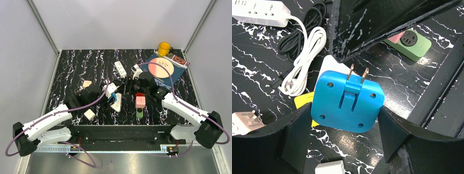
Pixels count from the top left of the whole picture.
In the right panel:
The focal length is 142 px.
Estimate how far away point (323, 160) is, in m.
0.323
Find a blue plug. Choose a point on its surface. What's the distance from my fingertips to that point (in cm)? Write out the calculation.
Where the fingertips would meet: at (346, 106), depth ~ 14.9 cm
Blue plug: at (347, 100), depth ~ 12.8 cm
Forward = object depth - fingertip depth = 12.8 - 14.9 = -2.1 cm
Right of the fingertips ~ 0.1 cm
Down from the fingertips ~ -0.9 cm
Total distance = sqrt(forward**2 + right**2 + down**2) = sqrt((-2.1)**2 + 0.1**2 + (-0.9)**2) = 2.3 cm
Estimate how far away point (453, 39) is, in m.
0.327
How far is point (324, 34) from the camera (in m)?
0.333
